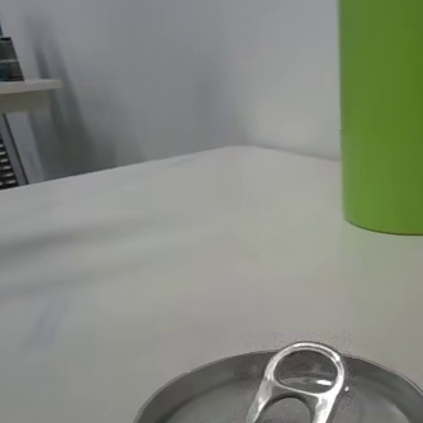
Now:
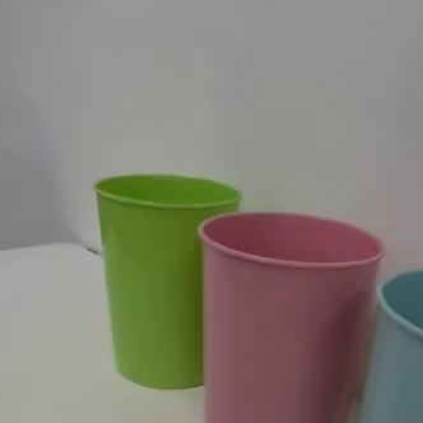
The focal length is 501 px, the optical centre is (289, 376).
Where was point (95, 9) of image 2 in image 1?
out of view
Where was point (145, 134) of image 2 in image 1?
out of view
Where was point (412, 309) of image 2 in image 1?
out of view
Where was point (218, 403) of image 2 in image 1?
out of view
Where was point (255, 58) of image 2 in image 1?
out of view
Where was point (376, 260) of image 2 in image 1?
out of view
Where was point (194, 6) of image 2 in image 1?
out of view
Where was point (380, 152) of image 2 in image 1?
out of view
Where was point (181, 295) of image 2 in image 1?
out of view
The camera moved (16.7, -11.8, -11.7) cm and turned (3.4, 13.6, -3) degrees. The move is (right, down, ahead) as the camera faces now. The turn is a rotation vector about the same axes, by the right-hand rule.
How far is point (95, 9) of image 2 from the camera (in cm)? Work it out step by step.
Match in image 1: out of view, so can't triangulate
Estimated depth ~ 72.3 cm
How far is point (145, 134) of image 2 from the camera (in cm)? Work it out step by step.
Match in image 1: out of view, so can't triangulate
Estimated depth ~ 74.1 cm
